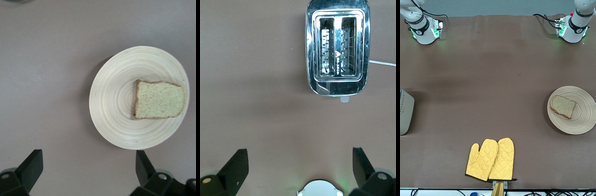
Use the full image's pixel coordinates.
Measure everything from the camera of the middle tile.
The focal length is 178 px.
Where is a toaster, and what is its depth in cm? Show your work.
Location: (337, 44)
Endpoints: (305, 44), (369, 44)
Size in pixels = 369 - 305 = 64 px
True size ≈ 15.4 cm
Distance = focal length · true size / size in pixels = 178 · 15.4 / 64 = 42.8 cm
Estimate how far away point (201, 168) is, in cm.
72.3
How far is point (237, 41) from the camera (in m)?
0.61
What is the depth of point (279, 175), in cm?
71.7
